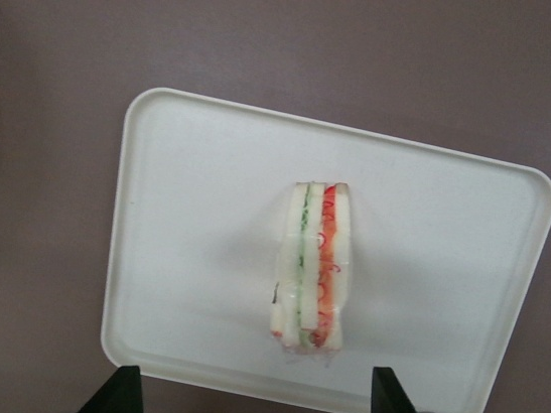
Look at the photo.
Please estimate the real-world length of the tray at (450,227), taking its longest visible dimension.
about 38.3 cm

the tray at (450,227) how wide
about 26.9 cm

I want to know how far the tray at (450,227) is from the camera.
about 34.9 cm

